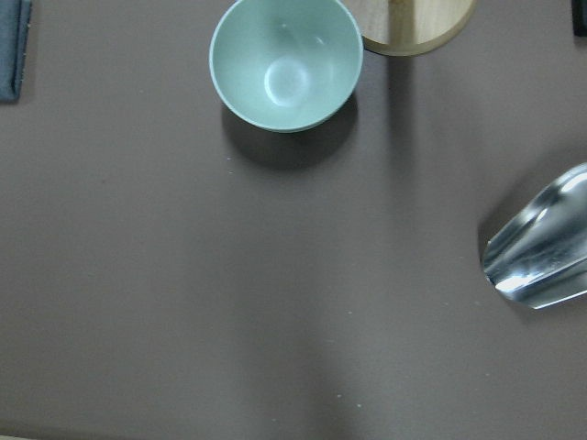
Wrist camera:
What is the depth value of point (54,97)? Measure in cm. Number only.
Answer: 44.8
Is point (181,52) less than 80 centimetres out from the lens?
Answer: Yes.
what depth is point (450,18) at
Measure in cm. Number only.
Answer: 40.3
